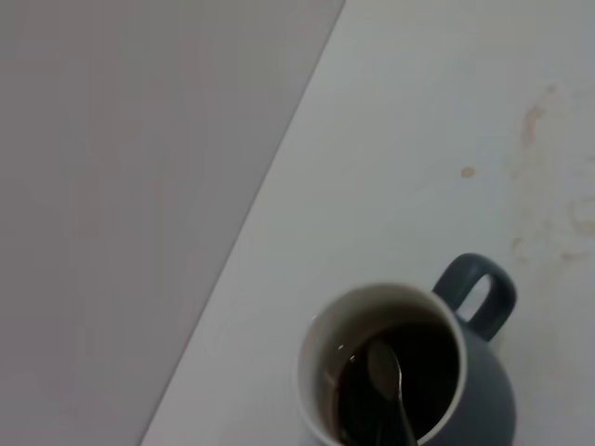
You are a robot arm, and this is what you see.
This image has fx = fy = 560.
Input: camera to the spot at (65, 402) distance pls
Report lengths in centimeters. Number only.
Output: 33.5
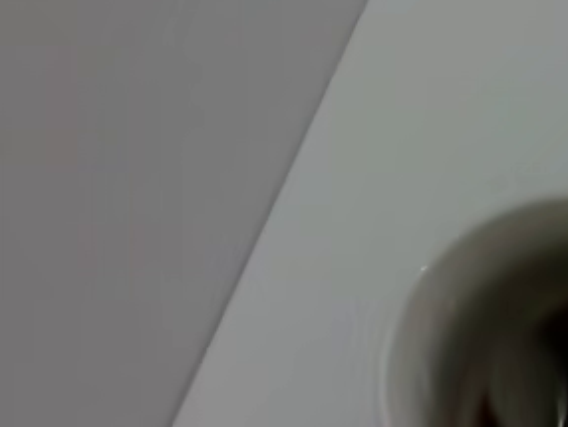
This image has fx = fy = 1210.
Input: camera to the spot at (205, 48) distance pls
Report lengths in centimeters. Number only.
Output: 40.6
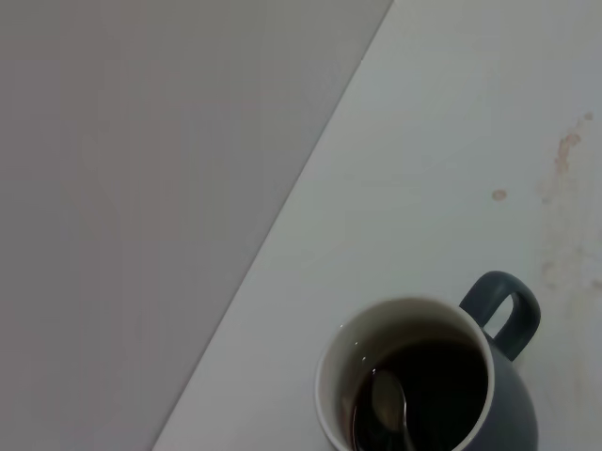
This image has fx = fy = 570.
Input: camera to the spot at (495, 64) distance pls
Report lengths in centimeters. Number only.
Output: 45.6
